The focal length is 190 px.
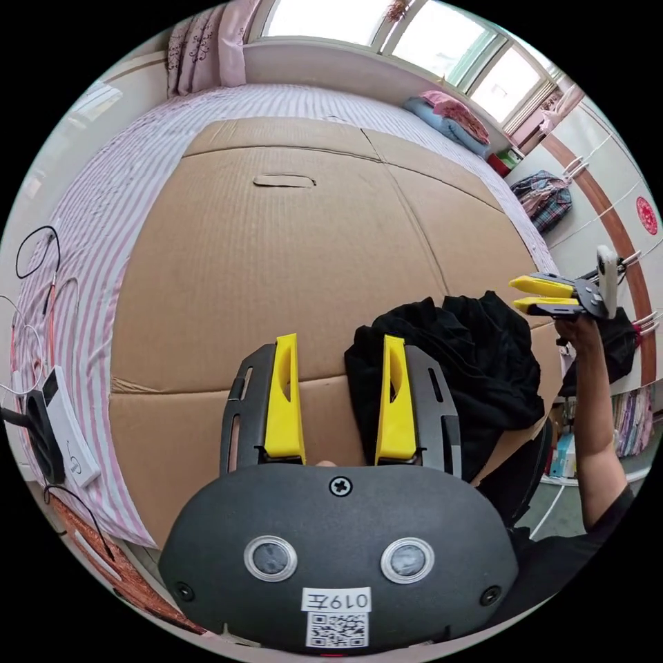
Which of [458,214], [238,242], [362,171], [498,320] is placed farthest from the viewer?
[458,214]

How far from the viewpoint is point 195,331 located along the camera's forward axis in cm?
22.2

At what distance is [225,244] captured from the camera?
0.871 feet

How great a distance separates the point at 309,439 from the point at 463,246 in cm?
57.5

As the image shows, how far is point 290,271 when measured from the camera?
0.924 feet

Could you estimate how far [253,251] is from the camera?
27.5 centimetres

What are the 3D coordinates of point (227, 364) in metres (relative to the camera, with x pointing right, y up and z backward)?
(-0.137, -0.038, -0.224)

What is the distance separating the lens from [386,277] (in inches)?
12.76

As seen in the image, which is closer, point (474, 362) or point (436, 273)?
point (474, 362)

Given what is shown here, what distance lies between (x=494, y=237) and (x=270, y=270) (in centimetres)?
79.1

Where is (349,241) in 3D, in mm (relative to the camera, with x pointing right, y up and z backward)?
(27, 170, -327)

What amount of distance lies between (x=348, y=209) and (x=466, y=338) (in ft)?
1.104

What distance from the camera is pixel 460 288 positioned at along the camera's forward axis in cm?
37.5

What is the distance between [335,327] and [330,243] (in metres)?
0.152

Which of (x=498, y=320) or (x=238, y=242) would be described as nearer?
(x=238, y=242)

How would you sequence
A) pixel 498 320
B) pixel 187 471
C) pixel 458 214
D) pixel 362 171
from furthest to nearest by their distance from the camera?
pixel 458 214 → pixel 362 171 → pixel 498 320 → pixel 187 471

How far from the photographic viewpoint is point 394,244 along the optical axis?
354 mm

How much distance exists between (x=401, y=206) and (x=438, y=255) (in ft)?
0.510

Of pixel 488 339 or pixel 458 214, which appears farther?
pixel 458 214

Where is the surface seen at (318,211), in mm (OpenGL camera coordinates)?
(-32, 239, -330)

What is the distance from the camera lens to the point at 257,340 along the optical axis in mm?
243

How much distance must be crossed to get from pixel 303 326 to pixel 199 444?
0.212 m

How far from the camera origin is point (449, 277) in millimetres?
373
